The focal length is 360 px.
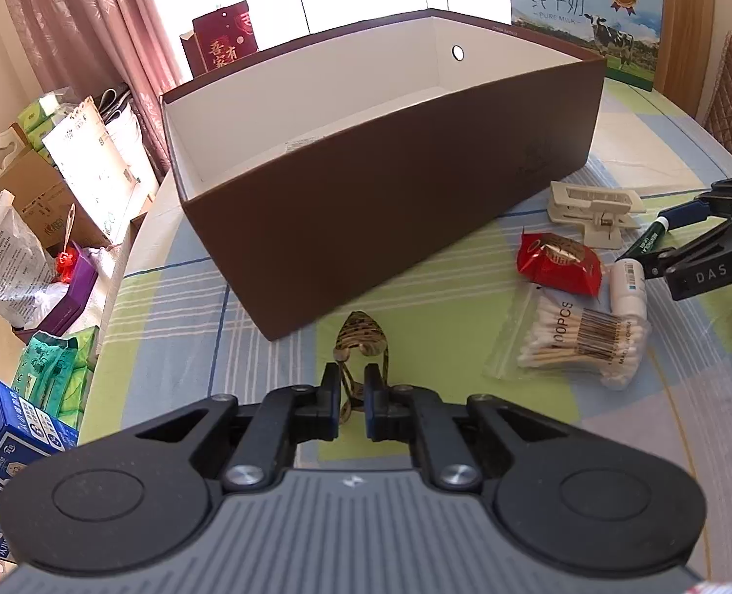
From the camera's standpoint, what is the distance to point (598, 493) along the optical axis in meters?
0.048

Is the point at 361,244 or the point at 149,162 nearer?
the point at 361,244

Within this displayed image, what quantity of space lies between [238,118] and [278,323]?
0.251m

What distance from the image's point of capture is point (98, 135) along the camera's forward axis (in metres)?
0.874

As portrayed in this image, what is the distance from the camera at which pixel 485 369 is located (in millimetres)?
194

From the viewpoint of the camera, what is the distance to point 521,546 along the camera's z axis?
4.2 cm

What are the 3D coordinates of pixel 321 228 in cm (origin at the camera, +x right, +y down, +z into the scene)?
(-2.3, -3.5, 18.3)

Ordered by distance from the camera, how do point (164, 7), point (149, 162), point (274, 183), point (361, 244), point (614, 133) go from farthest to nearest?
1. point (149, 162)
2. point (164, 7)
3. point (614, 133)
4. point (361, 244)
5. point (274, 183)

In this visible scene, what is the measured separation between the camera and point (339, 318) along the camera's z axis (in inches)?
9.10

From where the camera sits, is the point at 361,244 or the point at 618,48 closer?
the point at 361,244

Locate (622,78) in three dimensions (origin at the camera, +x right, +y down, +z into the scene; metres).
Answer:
(0.442, -0.362, 0.409)

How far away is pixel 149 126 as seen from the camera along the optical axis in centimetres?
122.9

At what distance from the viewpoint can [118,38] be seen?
0.884 meters

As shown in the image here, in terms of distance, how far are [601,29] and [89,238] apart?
1.326m

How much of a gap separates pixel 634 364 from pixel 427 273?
14.9cm

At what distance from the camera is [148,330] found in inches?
9.79

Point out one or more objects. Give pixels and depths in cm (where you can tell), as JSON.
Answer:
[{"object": "patterned hair tie", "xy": [362, 336]}, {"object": "brown box", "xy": [409, 202], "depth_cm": 20.2}]

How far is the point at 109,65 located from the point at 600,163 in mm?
1751
